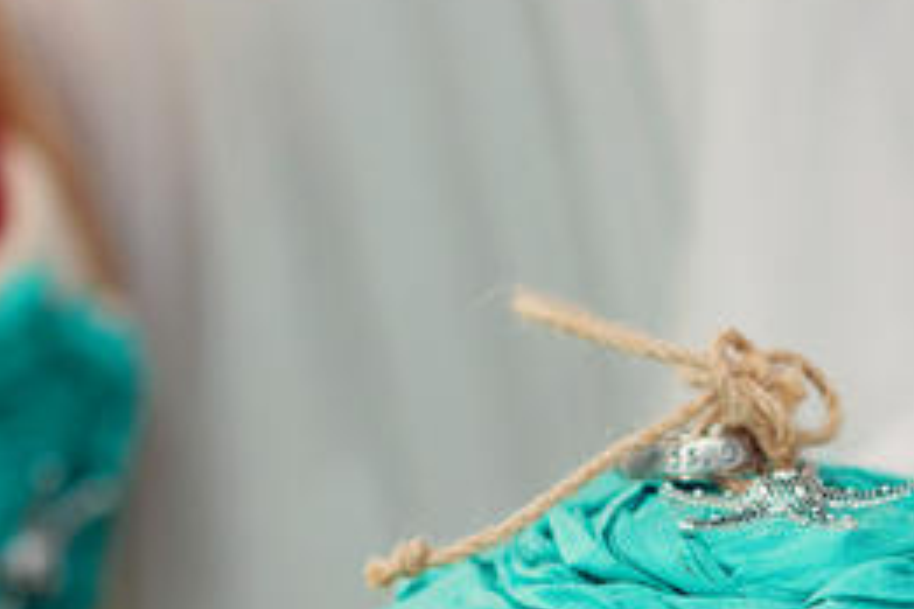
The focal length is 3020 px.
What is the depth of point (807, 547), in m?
0.520
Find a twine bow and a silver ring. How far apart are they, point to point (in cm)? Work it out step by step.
Twine bow: pixel (712, 407), depth ≈ 54.1 cm
Silver ring: pixel (695, 460), depth ≈ 53.9 cm
Difference across the image ≈ 1.0 cm
Depth difference = 54.1 - 53.9 = 0.2 cm
Total distance = sqrt(difference across the image^2 + depth difference^2) = sqrt(1.0^2 + 0.2^2) = 1.0 cm
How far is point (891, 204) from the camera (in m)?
0.745
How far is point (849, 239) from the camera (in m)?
0.743
